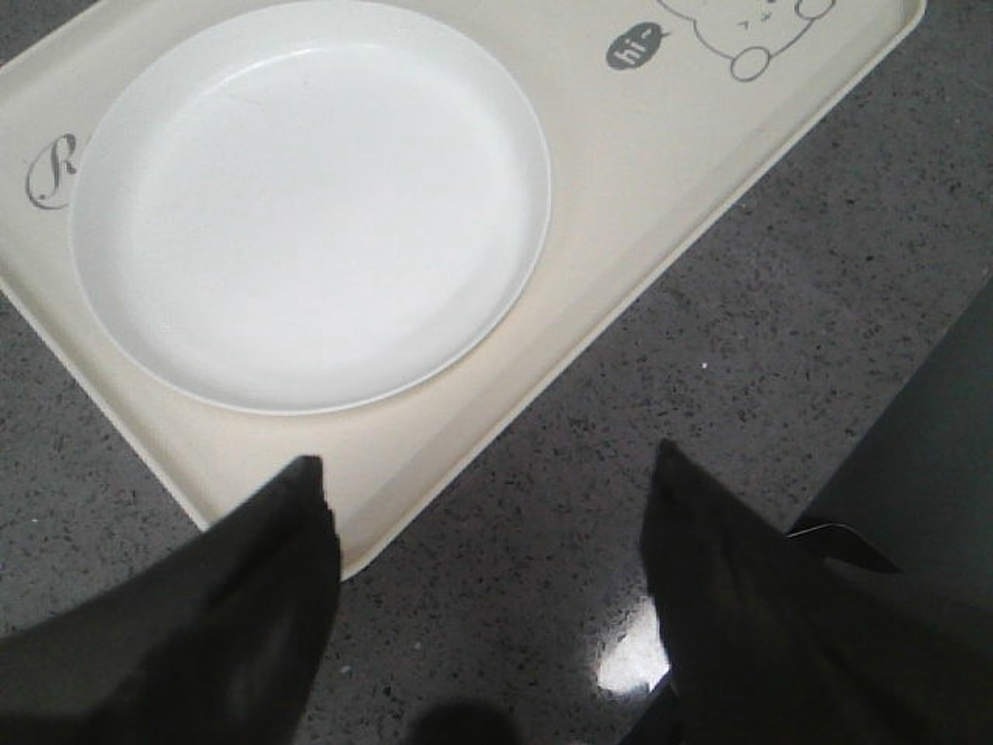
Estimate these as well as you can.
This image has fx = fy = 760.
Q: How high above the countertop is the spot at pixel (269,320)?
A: About 0 mm.
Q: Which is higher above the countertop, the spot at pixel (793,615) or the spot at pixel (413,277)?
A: The spot at pixel (793,615).
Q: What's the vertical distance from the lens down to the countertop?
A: About 272 mm.
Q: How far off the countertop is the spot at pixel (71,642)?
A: About 201 mm.
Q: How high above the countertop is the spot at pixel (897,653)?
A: About 198 mm.
